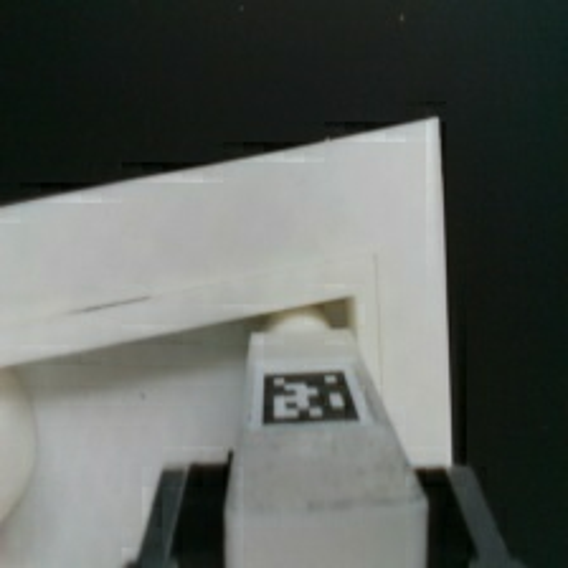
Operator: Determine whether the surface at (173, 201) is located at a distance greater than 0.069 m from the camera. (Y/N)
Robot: Y.
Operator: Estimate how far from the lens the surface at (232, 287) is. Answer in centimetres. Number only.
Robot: 12.1
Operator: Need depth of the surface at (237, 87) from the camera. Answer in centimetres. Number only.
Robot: 14.5
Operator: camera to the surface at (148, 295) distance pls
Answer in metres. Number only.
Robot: 0.122
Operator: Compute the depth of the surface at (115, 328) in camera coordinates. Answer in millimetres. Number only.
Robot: 123
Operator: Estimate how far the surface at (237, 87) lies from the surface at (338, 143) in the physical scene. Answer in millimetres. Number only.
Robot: 46
